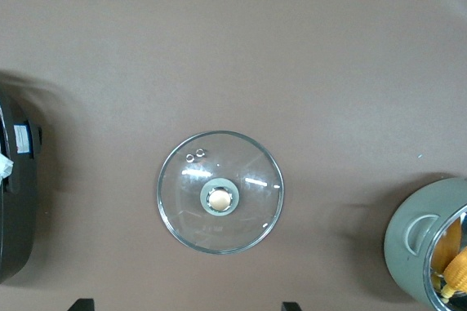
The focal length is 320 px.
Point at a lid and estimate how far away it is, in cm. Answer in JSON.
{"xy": [221, 192], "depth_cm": 55.6}
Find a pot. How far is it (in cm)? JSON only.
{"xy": [414, 246], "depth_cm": 50.6}
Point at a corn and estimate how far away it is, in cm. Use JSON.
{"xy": [455, 264], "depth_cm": 56.0}
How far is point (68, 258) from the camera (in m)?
0.63
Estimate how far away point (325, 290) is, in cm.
64.4
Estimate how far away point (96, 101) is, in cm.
57.6
